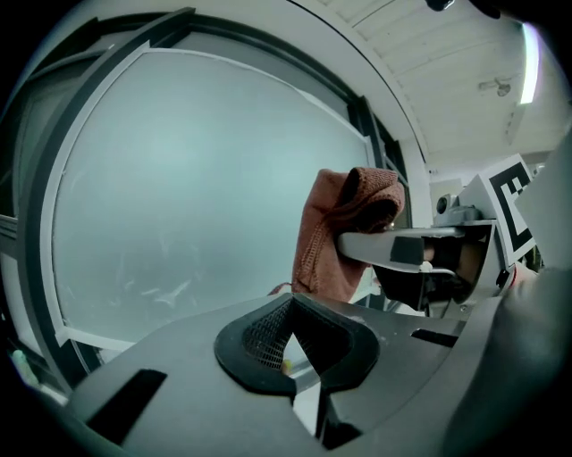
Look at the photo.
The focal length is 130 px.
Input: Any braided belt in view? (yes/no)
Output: No.
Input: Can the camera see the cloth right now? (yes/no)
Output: Yes.
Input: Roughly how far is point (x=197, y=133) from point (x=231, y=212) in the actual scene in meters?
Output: Roughly 0.299m.
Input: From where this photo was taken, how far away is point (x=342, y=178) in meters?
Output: Roughly 0.106m.
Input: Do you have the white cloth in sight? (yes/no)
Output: No.
